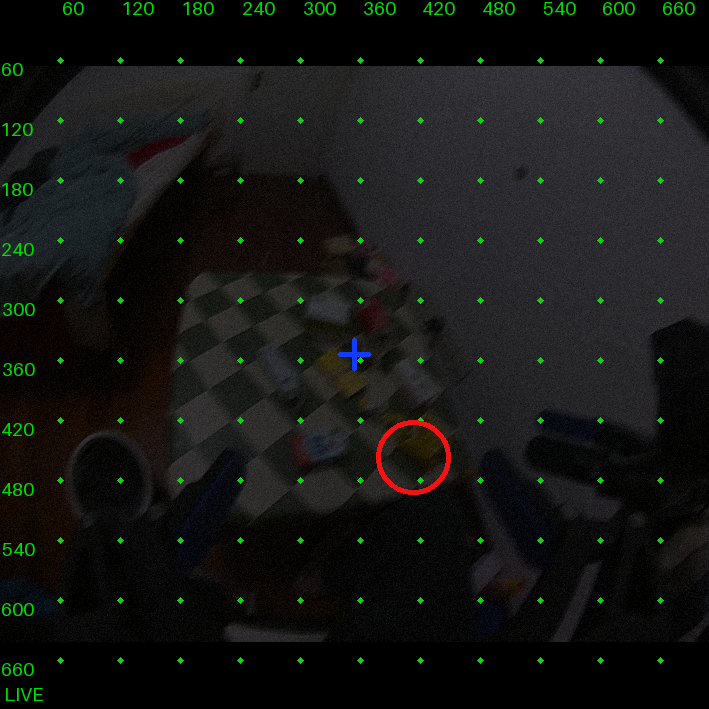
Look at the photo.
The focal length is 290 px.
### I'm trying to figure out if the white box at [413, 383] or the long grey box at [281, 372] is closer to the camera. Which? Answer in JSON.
{"value": "long grey box"}

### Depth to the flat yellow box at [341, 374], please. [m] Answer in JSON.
{"value_m": 0.55}

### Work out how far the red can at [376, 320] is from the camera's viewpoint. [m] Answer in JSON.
{"value_m": 0.60}

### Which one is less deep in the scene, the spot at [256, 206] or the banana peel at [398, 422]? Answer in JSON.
{"value": "banana peel at [398, 422]"}

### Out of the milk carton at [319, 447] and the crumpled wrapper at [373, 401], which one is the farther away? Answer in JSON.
{"value": "crumpled wrapper"}

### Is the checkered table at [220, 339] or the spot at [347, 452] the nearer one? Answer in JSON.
{"value": "spot at [347, 452]"}

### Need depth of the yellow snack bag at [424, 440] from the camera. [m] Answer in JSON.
{"value_m": 0.48}

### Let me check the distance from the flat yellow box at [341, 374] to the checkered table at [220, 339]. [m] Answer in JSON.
{"value_m": 0.25}

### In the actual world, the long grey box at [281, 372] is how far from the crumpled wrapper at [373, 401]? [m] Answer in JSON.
{"value_m": 0.18}

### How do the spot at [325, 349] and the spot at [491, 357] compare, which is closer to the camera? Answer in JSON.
{"value": "spot at [325, 349]"}

